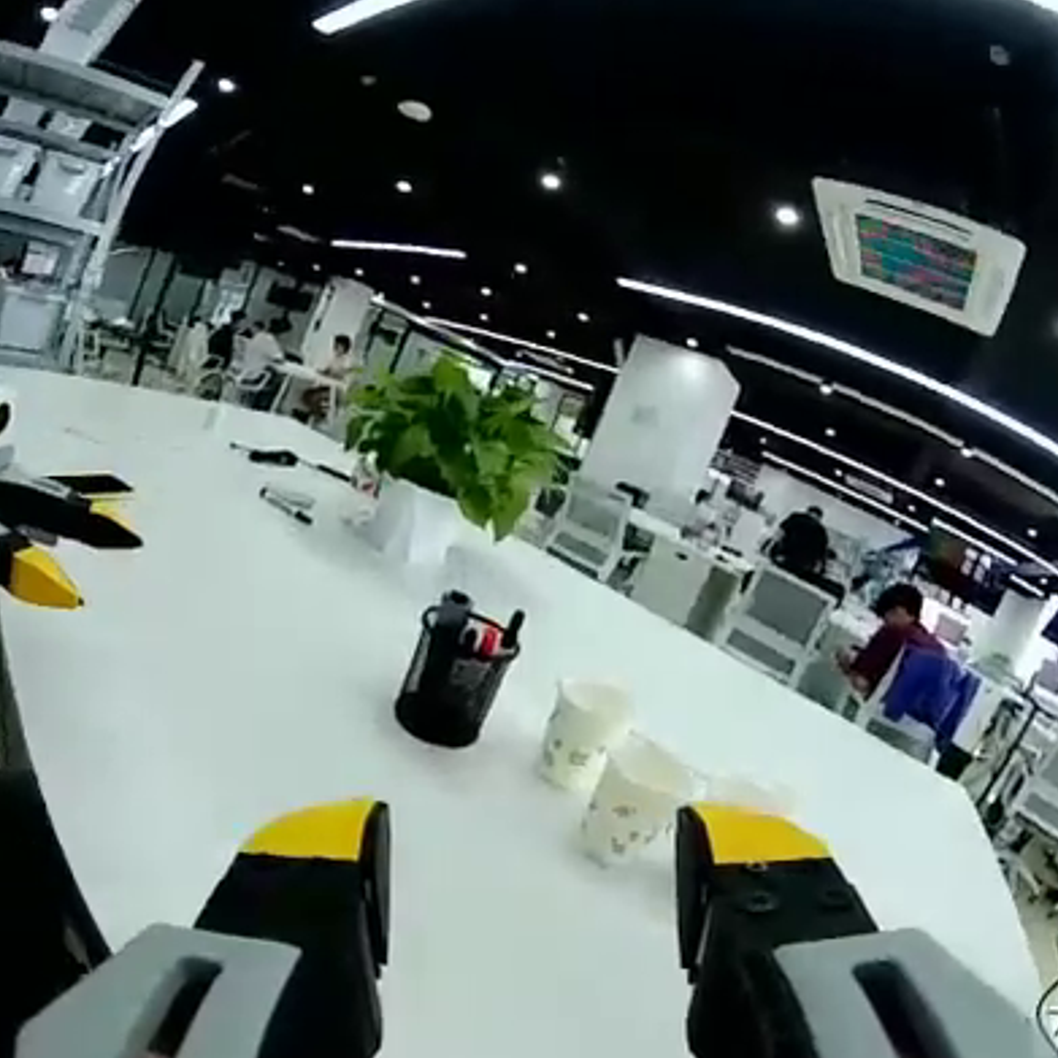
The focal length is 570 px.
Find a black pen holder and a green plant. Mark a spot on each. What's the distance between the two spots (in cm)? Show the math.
Black pen holder: pixel (450, 688), depth ~ 45.9 cm
Green plant: pixel (480, 447), depth ~ 82.4 cm
Offset across the image ~ 26.7 cm
Depth offset = 82.4 - 45.9 = 36.5 cm
Straight-line distance = sqrt(offset across the image**2 + depth offset**2) = sqrt(26.7**2 + 36.5**2) = 45.2 cm
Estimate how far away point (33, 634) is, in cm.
33.2
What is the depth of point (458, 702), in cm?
46.4
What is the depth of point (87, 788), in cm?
24.6
